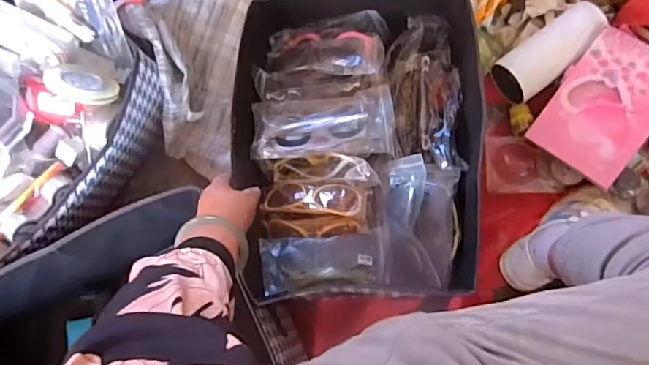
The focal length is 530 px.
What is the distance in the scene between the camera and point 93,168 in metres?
0.741

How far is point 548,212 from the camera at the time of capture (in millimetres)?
829

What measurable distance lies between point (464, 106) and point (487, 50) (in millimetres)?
159

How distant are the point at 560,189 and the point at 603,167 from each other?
92 millimetres

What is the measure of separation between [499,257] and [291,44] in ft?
1.529

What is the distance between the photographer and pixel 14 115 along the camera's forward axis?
750mm

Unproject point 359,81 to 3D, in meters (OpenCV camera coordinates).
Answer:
(0.053, -0.149, 0.784)

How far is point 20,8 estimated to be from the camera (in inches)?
29.60

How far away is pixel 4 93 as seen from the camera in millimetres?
767

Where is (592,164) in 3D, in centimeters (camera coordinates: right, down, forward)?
(40.2, -2.6, 76.6)

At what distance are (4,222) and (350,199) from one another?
0.467 m

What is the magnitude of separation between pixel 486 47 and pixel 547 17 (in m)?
0.122

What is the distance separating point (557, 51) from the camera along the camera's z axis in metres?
0.809

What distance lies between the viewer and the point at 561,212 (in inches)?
30.42

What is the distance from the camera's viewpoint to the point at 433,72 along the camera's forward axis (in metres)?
0.766

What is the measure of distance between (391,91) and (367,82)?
0.124 ft

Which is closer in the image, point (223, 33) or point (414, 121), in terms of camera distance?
point (414, 121)

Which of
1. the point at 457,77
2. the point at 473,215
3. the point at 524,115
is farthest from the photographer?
the point at 524,115

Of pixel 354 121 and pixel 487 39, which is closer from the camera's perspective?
pixel 354 121

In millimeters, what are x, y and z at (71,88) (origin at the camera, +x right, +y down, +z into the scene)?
(-331, -123, 734)

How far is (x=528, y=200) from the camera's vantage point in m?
0.827

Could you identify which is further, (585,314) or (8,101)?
(8,101)

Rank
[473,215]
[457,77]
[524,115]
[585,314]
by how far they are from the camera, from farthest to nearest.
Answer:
1. [524,115]
2. [457,77]
3. [473,215]
4. [585,314]
